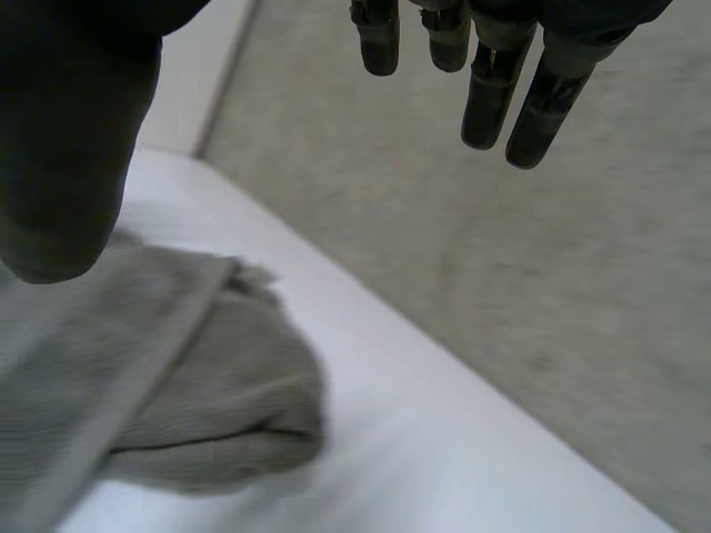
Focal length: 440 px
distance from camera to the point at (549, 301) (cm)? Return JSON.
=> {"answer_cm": 58.7}
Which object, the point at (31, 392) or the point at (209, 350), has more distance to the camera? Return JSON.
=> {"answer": "point at (209, 350)"}
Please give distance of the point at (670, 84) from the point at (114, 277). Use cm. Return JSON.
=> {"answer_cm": 62.3}
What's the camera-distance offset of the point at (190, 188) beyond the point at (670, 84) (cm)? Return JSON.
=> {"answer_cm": 25.3}
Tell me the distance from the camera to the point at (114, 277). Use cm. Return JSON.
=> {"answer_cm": 33.1}
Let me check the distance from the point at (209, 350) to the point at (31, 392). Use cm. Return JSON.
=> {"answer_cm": 11.3}
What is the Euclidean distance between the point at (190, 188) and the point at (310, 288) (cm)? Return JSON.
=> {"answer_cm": 30.1}
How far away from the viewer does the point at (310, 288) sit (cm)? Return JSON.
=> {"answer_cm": 64.5}
